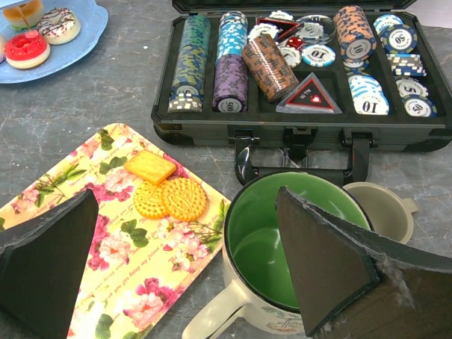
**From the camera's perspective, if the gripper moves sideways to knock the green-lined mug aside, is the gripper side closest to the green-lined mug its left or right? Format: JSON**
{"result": "right"}

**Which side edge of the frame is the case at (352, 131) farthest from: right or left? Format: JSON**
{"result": "left"}

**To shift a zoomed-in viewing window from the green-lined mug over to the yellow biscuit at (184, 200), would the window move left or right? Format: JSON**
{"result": "left"}

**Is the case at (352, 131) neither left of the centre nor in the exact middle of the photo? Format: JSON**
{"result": "yes"}

